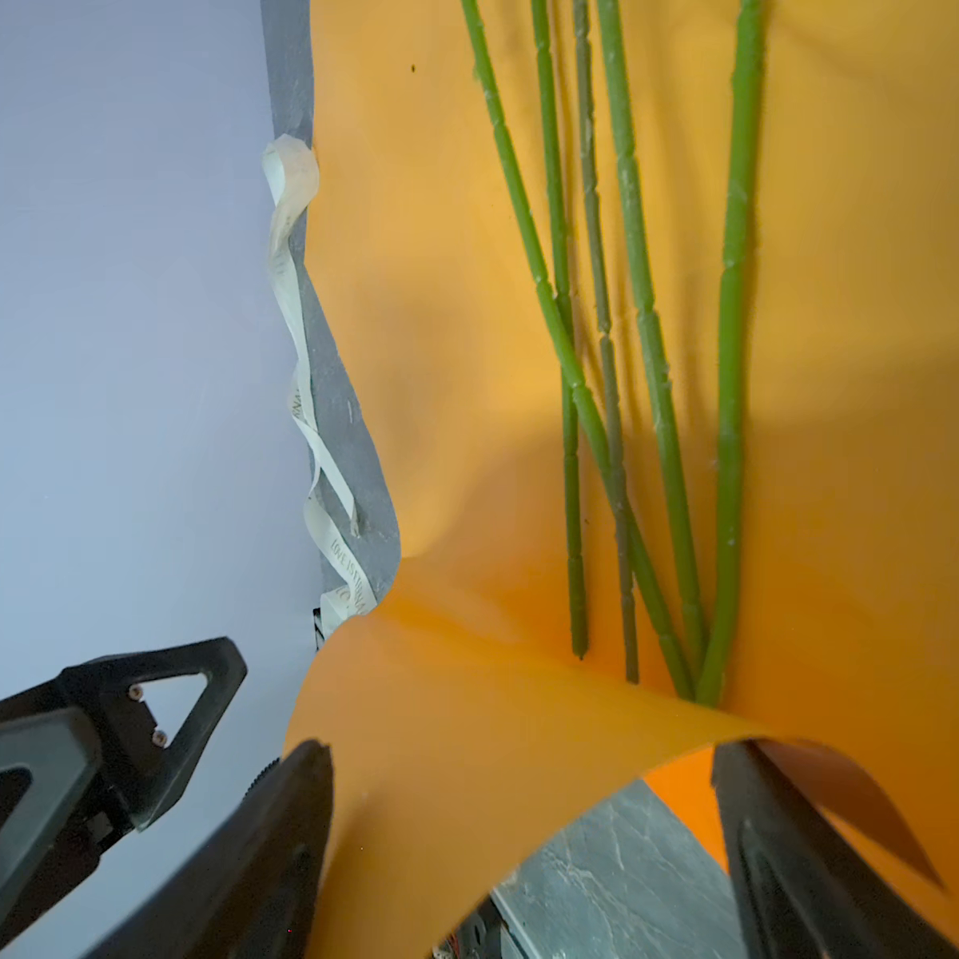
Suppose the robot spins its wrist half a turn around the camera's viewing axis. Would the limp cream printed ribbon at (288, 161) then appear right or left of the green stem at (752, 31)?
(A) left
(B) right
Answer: (B)
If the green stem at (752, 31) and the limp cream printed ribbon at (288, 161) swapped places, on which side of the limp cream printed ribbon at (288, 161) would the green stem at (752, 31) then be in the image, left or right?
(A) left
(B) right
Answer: (A)
